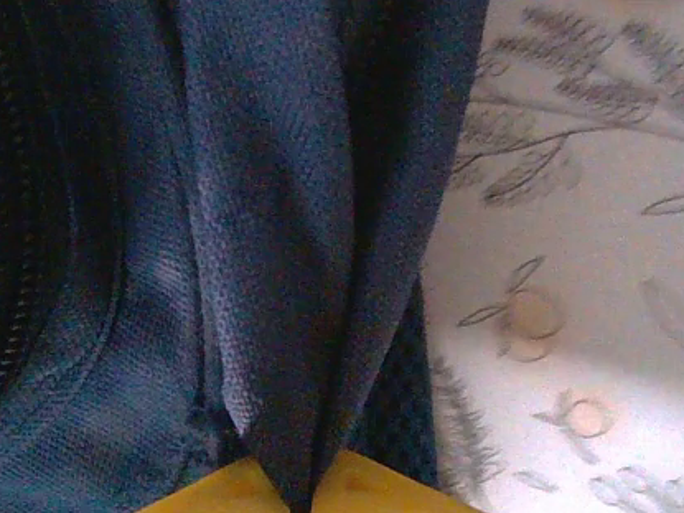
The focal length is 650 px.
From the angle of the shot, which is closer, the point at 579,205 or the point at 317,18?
the point at 317,18

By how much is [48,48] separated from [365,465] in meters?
0.106

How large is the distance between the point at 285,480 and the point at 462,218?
0.202ft

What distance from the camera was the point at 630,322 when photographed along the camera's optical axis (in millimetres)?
112

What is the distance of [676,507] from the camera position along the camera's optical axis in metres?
0.113

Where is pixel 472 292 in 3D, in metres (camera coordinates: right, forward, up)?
(0.024, 0.122, -0.007)

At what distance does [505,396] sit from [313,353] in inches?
1.94

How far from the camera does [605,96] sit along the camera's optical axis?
109 millimetres

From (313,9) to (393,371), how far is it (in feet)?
0.230

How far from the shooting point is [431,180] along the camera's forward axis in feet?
0.331

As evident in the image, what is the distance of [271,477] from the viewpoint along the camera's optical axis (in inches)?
3.10

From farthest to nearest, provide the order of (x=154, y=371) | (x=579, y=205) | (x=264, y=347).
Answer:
(x=154, y=371) → (x=579, y=205) → (x=264, y=347)

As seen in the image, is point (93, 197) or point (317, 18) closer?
point (317, 18)

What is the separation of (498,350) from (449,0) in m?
0.062

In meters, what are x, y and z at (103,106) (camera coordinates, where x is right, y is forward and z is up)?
(-0.049, 0.128, 0.031)

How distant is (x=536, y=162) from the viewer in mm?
114

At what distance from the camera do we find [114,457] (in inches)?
5.41

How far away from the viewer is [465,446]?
0.127 meters

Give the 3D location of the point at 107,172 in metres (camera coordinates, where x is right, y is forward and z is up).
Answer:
(-0.049, 0.131, 0.018)

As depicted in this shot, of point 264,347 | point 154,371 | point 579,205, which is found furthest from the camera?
point 154,371

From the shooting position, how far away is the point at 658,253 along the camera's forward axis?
0.109 metres

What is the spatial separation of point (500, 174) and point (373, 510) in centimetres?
6.6

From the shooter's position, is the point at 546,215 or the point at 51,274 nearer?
the point at 546,215
